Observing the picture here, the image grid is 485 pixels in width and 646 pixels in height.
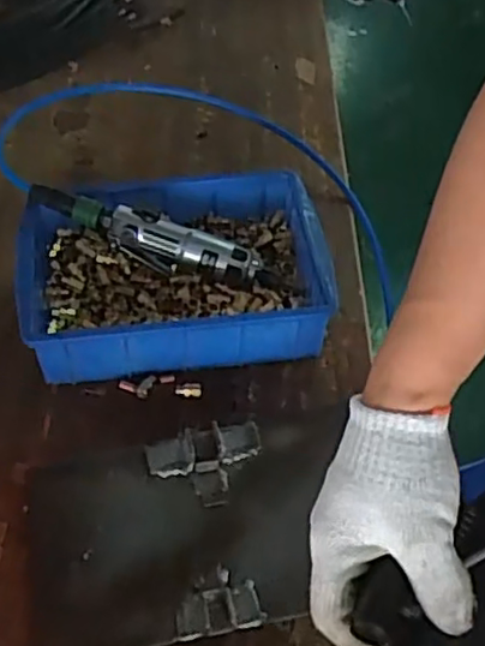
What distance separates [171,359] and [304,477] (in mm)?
169

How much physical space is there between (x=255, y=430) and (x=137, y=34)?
690 millimetres

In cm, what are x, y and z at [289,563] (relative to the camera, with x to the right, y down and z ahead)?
(3.8, 19.4, 60.1)

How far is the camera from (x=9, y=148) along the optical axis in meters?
0.91

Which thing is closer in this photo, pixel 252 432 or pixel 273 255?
pixel 252 432

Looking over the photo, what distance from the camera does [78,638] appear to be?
0.56 m

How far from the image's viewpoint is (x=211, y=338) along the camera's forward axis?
2.258 ft

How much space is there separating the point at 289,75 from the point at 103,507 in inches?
27.29

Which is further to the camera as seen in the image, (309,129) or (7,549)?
(309,129)

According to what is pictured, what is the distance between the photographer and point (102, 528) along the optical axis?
617 mm

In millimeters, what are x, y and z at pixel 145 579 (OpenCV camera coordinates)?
(-77, 204, 591)

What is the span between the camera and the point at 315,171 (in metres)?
0.92

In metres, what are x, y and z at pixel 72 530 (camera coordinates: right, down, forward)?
(-0.142, 0.173, 0.617)

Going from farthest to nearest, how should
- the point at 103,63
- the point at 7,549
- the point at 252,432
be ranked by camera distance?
the point at 103,63, the point at 252,432, the point at 7,549

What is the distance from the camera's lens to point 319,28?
3.702ft

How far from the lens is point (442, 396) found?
0.42 metres

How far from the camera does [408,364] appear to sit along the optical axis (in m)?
0.42

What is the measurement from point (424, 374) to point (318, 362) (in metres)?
0.33

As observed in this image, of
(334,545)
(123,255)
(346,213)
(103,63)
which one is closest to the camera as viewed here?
(334,545)

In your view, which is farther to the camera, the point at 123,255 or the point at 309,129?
the point at 309,129

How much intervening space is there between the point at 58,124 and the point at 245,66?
27.9 cm

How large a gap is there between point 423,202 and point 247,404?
1803 millimetres

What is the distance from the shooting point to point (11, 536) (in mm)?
620
